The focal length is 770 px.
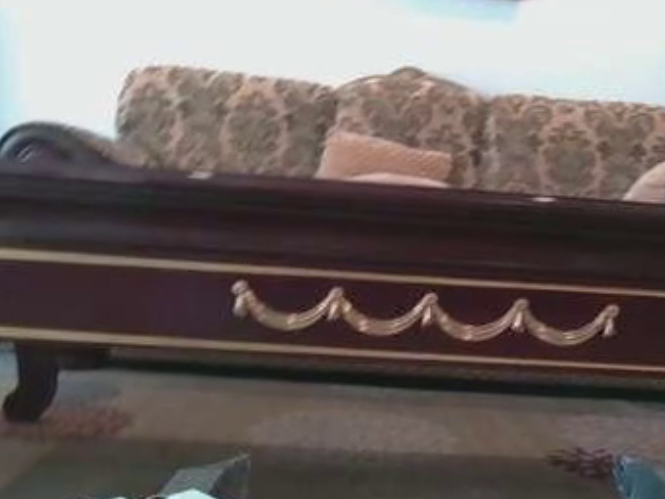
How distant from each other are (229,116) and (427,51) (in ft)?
2.706

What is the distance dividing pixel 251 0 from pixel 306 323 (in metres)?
2.349

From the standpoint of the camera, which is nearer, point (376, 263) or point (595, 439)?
point (376, 263)

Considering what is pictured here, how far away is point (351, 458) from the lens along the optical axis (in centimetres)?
147.8

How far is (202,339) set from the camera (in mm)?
905

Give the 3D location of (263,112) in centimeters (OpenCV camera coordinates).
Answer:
(-23.4, -47.0, 270.6)

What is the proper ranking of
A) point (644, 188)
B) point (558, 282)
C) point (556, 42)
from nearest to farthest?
point (558, 282) → point (644, 188) → point (556, 42)

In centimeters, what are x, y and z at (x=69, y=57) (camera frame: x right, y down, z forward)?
(-98.8, -72.2, 302.8)

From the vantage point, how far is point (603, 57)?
2.943 metres

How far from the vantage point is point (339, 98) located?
276.7 centimetres

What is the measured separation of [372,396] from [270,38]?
1.590 m

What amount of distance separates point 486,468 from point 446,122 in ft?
5.020

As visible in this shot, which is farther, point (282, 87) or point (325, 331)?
point (282, 87)

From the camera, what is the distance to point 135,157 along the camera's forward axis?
8.015 feet

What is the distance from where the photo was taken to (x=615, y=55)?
294.0cm

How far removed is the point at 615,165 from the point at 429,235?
1.962 metres

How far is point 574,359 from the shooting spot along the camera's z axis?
2.938ft

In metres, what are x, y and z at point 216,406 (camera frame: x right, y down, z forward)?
(-0.274, 0.373, 1.832)

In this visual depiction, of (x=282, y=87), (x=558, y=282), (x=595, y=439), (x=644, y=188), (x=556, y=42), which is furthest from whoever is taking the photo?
(x=556, y=42)

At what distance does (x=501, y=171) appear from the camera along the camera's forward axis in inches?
104.52

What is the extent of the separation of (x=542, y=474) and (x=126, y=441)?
2.676 feet

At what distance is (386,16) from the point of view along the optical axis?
2.979 m

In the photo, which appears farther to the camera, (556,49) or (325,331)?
(556,49)
